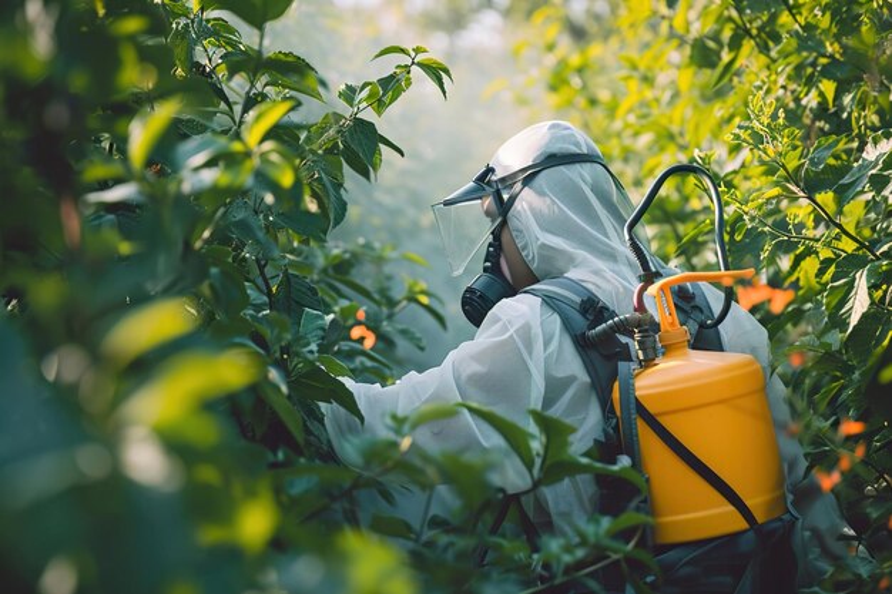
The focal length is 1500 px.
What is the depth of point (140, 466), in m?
1.088
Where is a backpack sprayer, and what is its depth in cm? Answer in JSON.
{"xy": [694, 406], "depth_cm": 187.0}
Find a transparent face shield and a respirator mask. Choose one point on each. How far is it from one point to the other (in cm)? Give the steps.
Transparent face shield: at (468, 220), depth ≈ 257.0 cm
Respirator mask: at (485, 224), depth ≈ 246.9 cm
Offset across the image ≈ 2.9 cm
Depth offset = 257.0 - 246.9 = 10.1 cm
Distance = sqrt(offset across the image^2 + depth offset^2) = sqrt(2.9^2 + 10.1^2) = 10.5 cm
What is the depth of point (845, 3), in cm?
237.4
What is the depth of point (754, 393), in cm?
190.8
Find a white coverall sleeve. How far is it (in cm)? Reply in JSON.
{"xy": [462, 381], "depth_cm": 205.6}
